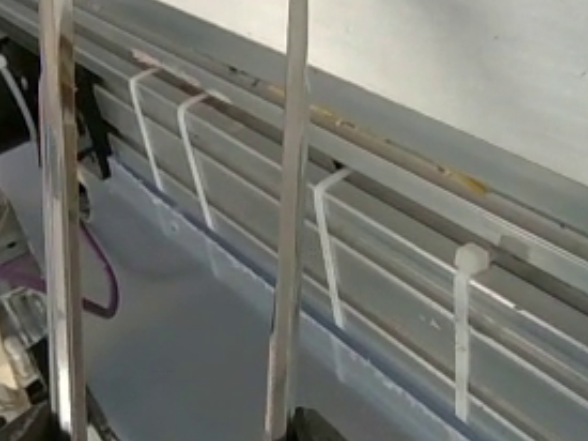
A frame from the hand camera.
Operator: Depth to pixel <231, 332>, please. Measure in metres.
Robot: 0.442 metres
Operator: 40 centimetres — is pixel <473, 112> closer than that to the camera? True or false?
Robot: true
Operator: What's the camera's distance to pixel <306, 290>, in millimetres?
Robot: 345 millimetres
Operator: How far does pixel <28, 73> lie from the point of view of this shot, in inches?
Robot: 20.6 inches
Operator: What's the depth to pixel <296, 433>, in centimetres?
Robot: 13.1 centimetres
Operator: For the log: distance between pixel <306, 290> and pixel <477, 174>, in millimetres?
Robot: 128 millimetres
